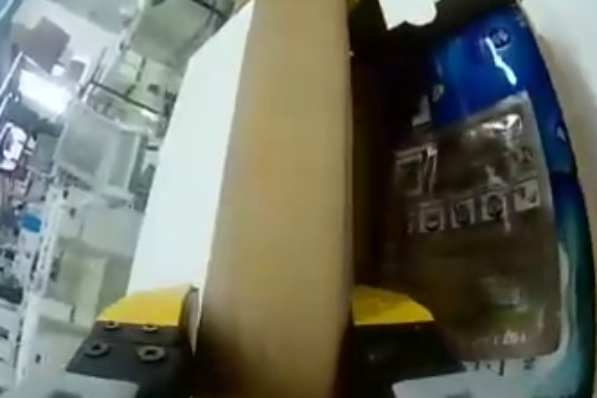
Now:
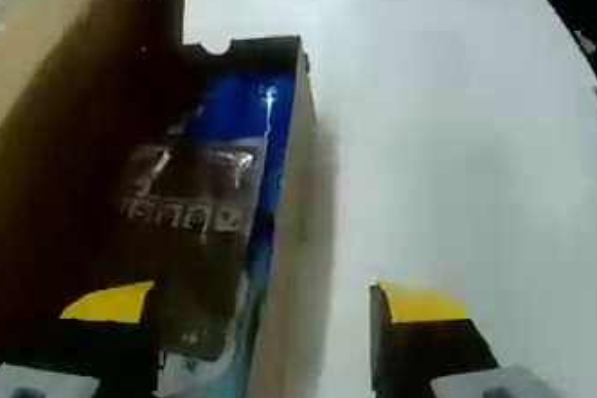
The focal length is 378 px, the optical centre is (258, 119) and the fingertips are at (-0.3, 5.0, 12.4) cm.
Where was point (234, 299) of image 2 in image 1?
[559, 278]
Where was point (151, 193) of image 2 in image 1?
[436, 197]
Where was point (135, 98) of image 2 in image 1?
[368, 105]
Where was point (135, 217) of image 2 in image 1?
[428, 229]
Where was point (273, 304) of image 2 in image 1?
out of view
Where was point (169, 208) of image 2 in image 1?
[461, 205]
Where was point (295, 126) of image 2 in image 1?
[549, 64]
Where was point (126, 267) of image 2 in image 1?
[437, 285]
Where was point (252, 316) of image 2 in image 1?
[578, 286]
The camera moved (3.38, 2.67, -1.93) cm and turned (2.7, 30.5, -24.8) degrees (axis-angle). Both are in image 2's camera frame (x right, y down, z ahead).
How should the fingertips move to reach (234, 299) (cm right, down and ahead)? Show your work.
Same point in image 1: (559, 278)
Lens distortion: too large to triangulate
Depth: about 19.9 cm
Right of the camera: about -1.3 cm
Down from the camera: about 10.3 cm
From the fingertips = (right, down, depth) - fingertips = (-1.3, 10.3, 19.9) - (-0.3, 5.0, 12.4) = (-1.0, 5.3, 7.5) cm
Would the fingertips close on that exact spot? no
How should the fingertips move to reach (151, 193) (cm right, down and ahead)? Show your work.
Same point in image 1: (436, 197)
Lens distortion: too large to triangulate
Depth: about 26.2 cm
Right of the camera: about -7.7 cm
Down from the camera: about 5.4 cm
From the fingertips = (right, down, depth) - fingertips = (-7.7, 5.4, 26.2) - (-0.3, 5.0, 12.4) = (-7.4, 0.4, 13.8) cm
Would the fingertips close on that exact spot? no
